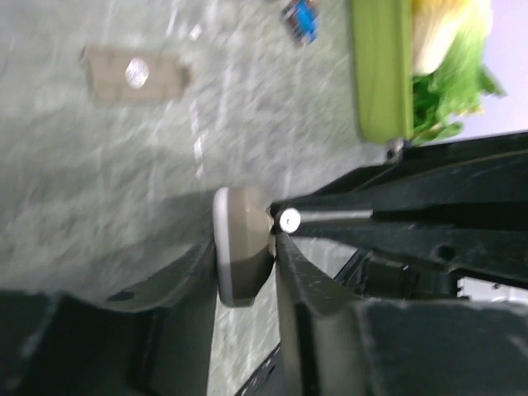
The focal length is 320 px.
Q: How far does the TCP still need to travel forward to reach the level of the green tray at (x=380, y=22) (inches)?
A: I'd say 14.7 inches.
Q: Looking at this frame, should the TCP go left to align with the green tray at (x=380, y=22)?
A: nope
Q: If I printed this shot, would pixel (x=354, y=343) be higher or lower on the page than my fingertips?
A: In the shot, pixel (x=354, y=343) appears lower than the fingertips.
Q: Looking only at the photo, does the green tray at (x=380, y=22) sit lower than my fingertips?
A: Nope.
